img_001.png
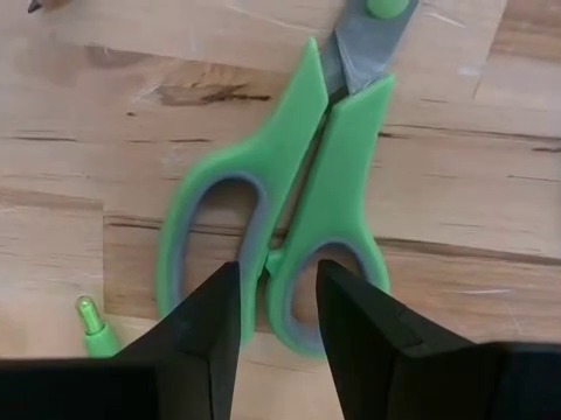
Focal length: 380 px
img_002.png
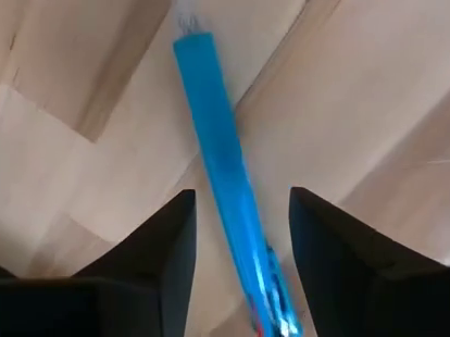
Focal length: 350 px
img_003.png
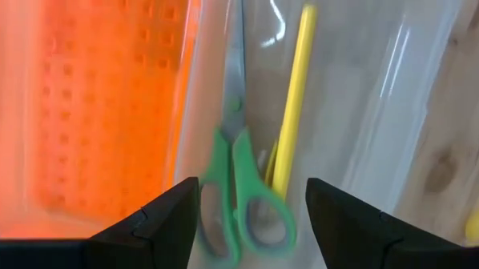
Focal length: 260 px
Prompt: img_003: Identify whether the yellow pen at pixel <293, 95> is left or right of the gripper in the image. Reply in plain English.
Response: Horizontally, the yellow pen at pixel <293, 95> is offset from the gripper to the right.

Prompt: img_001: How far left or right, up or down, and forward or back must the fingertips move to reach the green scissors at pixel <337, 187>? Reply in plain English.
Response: The end effector reaches the green scissors at pixel <337, 187> with its fingertips after moving 0.6 inches right, 1.0 inches up and 0.2 inches forward.

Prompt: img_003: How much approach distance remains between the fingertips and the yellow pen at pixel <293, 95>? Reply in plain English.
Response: Counting only the direction the gripper points, the yellow pen at pixel <293, 95> is ahead of the jaw tips by 2.9 inches.

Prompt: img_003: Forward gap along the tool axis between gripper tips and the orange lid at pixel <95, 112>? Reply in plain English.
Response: Along where the gripper points, the separation between its tips and the orange lid at pixel <95, 112> is 3.6 inches.

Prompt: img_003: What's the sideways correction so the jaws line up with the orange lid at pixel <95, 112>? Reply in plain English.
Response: I need to move sideways to line up with the orange lid at pixel <95, 112>, and the move is 4.4 inches left.

